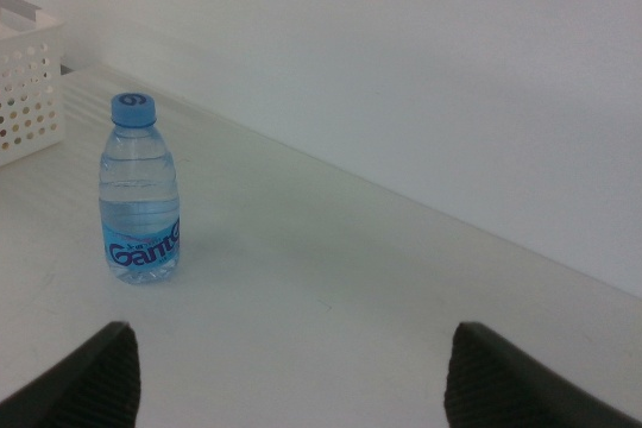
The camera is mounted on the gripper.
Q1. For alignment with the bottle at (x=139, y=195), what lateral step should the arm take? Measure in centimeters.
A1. 10.7 left

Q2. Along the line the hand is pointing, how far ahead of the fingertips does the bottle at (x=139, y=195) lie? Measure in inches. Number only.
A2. 11.5

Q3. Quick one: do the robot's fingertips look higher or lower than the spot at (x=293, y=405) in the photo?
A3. higher

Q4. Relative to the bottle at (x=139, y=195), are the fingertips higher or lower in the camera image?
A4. lower

